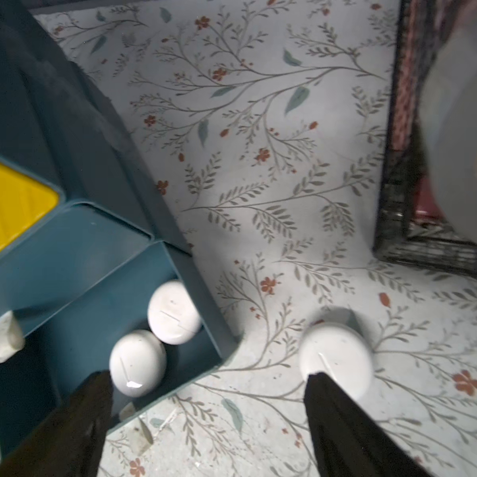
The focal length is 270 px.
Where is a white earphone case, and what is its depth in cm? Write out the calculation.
Location: (173, 314)
Edges: (158, 288), (185, 342)
Apparent span = √((185 - 158)² + (342 - 288)²) = 60 px
Real span ≈ 4.7 cm
Distance from the camera = focal length × real span / apparent span = 270 × 4.7 / 60 = 21.1 cm
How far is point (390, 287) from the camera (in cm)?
19.8
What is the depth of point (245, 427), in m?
0.207
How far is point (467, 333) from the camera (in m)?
0.179
